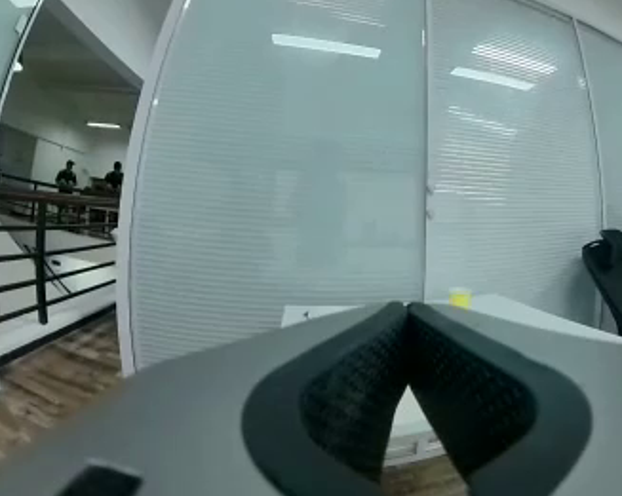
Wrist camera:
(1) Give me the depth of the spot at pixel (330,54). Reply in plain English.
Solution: Somewhere near 0.944 metres.
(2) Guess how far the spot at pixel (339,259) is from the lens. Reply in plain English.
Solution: About 1.032 metres from the camera.
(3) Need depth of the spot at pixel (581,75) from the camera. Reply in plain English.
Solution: Looks like 0.928 metres.
